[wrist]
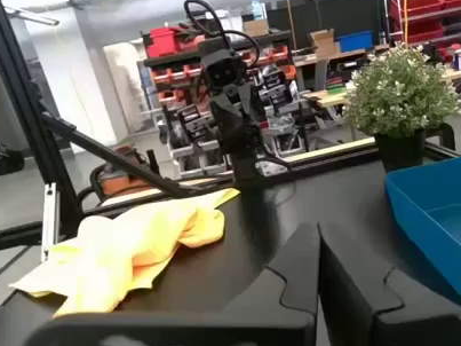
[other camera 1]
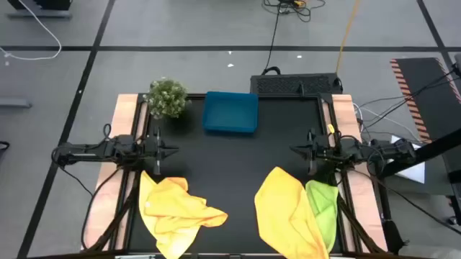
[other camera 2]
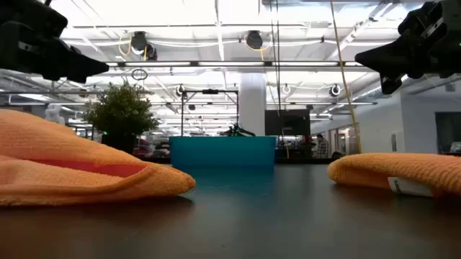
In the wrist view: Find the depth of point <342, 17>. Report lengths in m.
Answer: 4.291
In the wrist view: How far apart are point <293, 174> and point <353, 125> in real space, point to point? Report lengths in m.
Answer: 0.185
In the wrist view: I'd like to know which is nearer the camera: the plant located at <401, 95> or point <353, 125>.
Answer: plant located at <401, 95>
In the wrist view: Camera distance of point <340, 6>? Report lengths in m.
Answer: 4.257
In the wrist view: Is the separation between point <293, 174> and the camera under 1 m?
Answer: Yes
